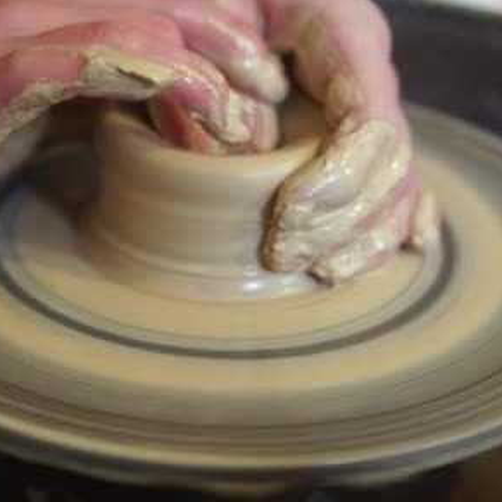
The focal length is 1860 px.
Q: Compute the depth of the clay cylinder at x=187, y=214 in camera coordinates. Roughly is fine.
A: 698 millimetres
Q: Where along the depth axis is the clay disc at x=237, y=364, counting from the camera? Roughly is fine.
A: 668 millimetres
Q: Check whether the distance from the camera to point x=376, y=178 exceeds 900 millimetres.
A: No
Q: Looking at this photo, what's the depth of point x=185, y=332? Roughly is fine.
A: 686 millimetres
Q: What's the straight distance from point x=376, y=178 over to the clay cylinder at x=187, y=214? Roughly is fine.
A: 74 millimetres
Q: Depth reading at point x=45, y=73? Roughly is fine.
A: 652 millimetres
